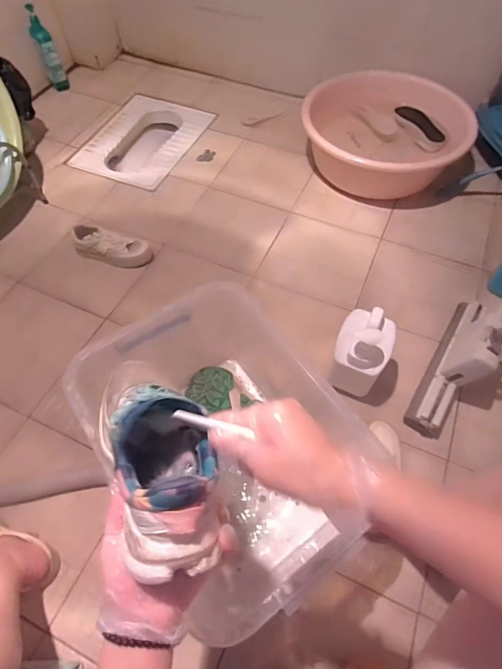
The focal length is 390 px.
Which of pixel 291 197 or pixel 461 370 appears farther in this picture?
pixel 291 197

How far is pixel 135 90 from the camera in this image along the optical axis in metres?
1.61

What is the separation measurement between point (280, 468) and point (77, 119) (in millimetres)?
1748

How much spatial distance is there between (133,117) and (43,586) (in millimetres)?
1549

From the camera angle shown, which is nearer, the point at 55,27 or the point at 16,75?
the point at 16,75

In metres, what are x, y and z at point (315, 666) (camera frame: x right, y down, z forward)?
(0.111, 0.570, 0.669)

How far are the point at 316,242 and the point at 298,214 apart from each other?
4.73 inches

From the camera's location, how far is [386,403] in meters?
0.91

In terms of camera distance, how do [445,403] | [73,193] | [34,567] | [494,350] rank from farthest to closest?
[73,193] → [445,403] → [494,350] → [34,567]

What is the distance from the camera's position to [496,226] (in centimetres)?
119.1

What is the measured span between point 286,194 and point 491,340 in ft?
2.53

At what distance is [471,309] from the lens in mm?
975

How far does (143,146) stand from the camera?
1.54 m

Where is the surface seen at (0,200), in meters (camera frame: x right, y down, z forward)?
(-0.735, -0.394, 1.145)

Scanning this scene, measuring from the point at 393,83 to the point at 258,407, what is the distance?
1.42 meters

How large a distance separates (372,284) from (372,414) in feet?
1.32

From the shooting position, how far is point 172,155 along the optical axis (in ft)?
4.66

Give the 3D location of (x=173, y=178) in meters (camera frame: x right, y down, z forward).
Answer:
(-0.268, -0.540, 1.349)

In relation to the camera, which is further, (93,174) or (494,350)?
(93,174)

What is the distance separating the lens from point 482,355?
2.556 ft

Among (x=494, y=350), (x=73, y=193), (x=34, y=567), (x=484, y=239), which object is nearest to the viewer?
(x=34, y=567)

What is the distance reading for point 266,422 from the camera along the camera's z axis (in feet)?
0.97

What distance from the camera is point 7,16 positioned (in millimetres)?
1375
